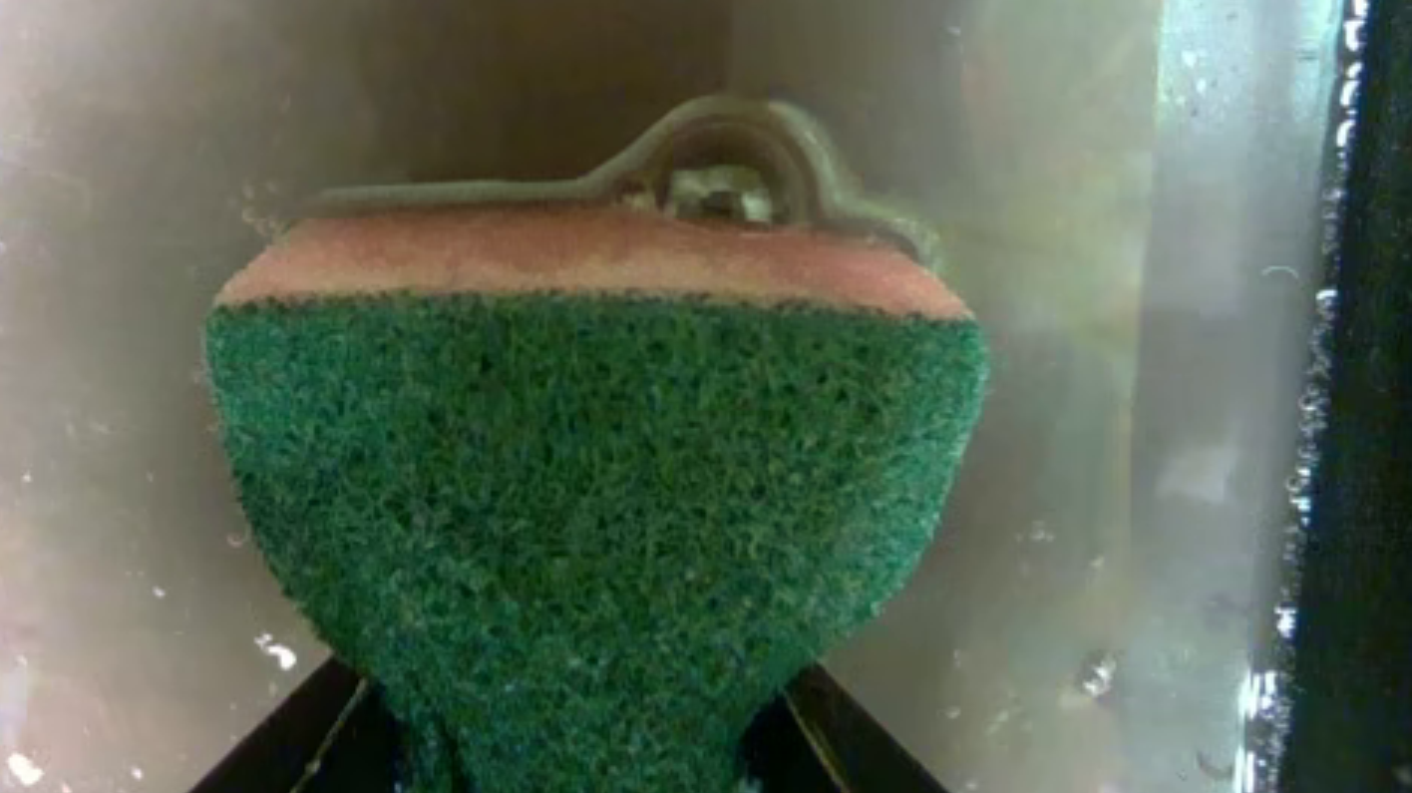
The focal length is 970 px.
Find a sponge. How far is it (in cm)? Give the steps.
Location: (599, 417)
Endpoints: (258, 535), (928, 535)
Size in the image = 928 − 258 = 670 px
Physical size ≈ 5.0 cm
Depth = focal length × physical size ÷ size in the image = 970 × 5.0 ÷ 670 = 7.2 cm
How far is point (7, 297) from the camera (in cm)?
9.2
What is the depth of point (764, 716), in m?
0.080
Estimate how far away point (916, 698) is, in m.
0.108
